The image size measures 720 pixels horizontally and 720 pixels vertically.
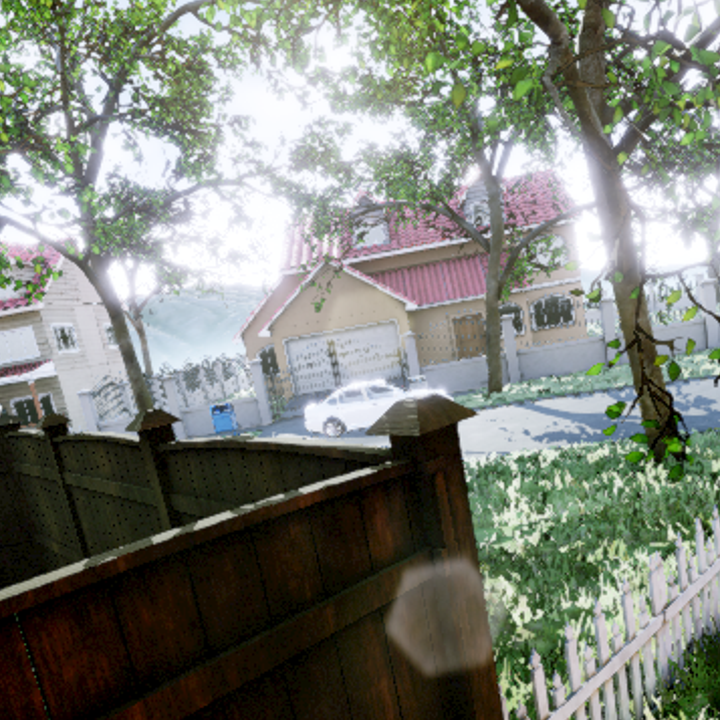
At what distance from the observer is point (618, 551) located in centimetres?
664

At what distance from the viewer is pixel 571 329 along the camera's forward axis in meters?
33.9

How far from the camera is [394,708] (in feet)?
8.14

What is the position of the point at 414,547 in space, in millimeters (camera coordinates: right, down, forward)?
(233, 798, 2631)

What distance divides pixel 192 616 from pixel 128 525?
4.22m

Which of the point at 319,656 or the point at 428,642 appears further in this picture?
the point at 428,642

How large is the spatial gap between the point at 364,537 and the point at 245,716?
76 cm

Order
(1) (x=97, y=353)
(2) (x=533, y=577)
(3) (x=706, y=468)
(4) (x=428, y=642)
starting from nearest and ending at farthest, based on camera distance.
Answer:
1. (4) (x=428, y=642)
2. (2) (x=533, y=577)
3. (3) (x=706, y=468)
4. (1) (x=97, y=353)

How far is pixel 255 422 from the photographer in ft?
82.5

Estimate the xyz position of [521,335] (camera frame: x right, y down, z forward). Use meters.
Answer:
(8.08, -1.05, 32.08)

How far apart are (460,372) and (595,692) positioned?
21172 mm

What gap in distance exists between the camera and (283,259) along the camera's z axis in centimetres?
3525

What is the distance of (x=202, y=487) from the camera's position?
4.41 m

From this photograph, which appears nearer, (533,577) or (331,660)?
(331,660)

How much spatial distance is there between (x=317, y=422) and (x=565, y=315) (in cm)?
1920

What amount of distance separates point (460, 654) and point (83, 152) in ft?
29.3

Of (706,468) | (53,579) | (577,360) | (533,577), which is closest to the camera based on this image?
(53,579)

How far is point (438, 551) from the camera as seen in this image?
2613 millimetres

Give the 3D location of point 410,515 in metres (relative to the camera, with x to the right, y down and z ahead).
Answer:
(0.21, 0.66, 2.62)

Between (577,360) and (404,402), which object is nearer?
(404,402)

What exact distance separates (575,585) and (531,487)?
3.51 m

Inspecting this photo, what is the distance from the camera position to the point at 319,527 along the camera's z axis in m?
2.33

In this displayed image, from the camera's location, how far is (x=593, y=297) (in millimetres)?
5247
